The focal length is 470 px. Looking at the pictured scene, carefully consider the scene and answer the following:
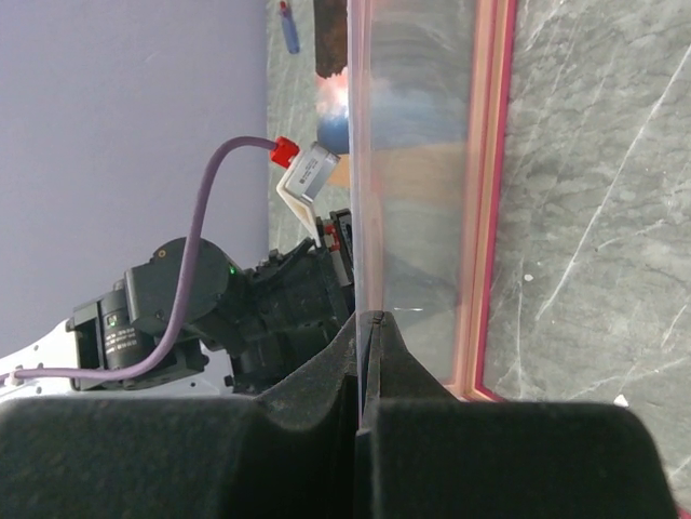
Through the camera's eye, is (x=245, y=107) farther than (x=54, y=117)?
Yes

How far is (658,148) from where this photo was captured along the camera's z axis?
255 mm

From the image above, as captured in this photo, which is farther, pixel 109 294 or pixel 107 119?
pixel 107 119

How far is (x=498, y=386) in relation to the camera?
1.276 ft

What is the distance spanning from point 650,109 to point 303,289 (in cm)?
26.0

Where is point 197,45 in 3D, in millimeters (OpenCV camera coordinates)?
(-236, -341, 771)

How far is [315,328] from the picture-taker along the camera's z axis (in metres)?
0.377

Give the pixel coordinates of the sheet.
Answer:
(406, 162)

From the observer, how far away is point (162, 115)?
77.0 centimetres

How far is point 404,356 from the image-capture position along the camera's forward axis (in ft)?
0.325

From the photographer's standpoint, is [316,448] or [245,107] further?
[245,107]

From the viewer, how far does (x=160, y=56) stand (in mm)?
752

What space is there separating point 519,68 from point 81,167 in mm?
659

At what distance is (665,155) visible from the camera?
0.251 m

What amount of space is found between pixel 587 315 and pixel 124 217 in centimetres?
70.8

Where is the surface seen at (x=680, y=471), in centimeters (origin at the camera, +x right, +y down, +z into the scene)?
(20.0, 12.7, 25.9)

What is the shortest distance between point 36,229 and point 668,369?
806mm

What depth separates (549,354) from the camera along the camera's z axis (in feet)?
1.111
